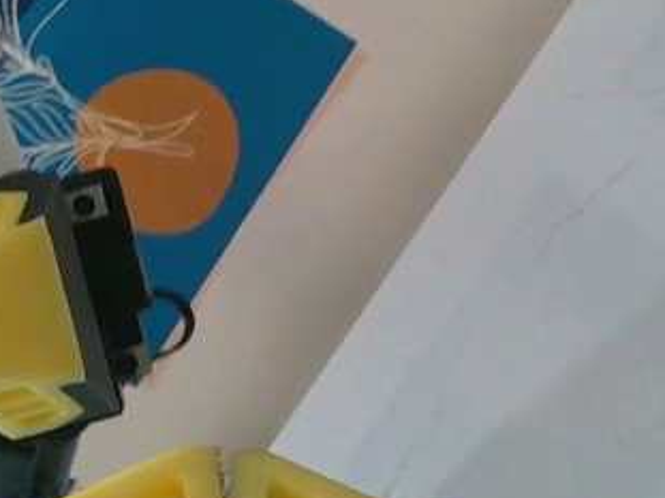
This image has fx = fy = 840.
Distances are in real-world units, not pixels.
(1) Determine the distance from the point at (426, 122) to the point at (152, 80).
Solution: about 27.3 centimeters
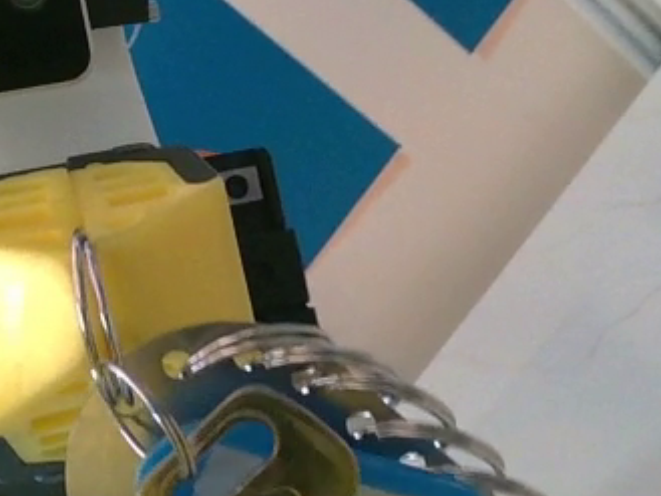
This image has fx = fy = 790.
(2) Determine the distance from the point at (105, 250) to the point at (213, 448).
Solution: about 3.2 centimeters
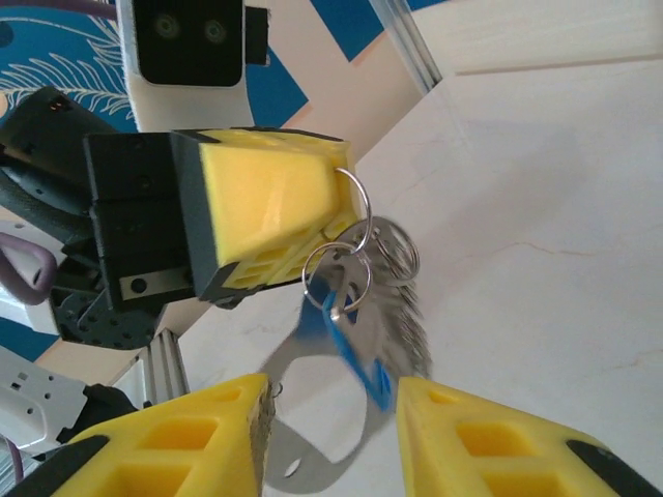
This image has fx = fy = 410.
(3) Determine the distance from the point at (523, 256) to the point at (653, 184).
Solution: about 12.7 centimeters
